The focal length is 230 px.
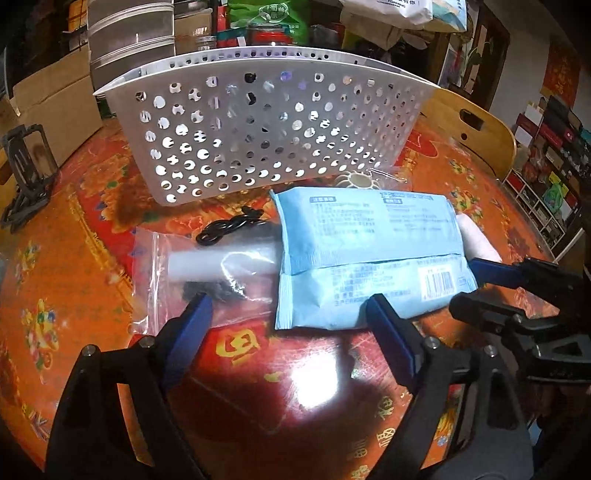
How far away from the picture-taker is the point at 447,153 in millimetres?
336

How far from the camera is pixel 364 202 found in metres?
0.144

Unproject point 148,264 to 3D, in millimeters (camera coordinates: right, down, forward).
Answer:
(-94, 20, 131)

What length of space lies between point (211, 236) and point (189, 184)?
0.180 ft

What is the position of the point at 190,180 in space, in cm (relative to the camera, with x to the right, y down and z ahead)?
(-7.8, -4.3, 16.7)

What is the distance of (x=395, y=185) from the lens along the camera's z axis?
0.233 metres

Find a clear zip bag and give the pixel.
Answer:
(207, 266)

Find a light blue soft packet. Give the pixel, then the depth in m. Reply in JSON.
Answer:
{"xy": [369, 251], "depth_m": 0.130}

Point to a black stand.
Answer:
[26,174]

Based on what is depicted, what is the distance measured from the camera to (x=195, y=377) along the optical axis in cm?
10.8

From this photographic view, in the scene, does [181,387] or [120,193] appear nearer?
[181,387]

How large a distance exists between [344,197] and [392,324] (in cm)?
8.7

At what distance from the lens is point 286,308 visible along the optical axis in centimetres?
12.0

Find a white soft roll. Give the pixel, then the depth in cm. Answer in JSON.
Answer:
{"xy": [477, 236], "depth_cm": 15.7}

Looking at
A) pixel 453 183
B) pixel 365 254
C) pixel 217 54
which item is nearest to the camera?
pixel 365 254

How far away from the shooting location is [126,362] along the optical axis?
0.185 ft

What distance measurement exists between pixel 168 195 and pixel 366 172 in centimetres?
19.8

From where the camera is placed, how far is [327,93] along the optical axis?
13.9 centimetres

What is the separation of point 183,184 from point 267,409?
0.170 metres

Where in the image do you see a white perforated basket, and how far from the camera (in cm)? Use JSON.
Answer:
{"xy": [259, 129], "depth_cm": 15.0}

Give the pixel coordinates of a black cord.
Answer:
(229, 229)

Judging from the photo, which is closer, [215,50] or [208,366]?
[208,366]

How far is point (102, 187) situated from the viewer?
212 millimetres
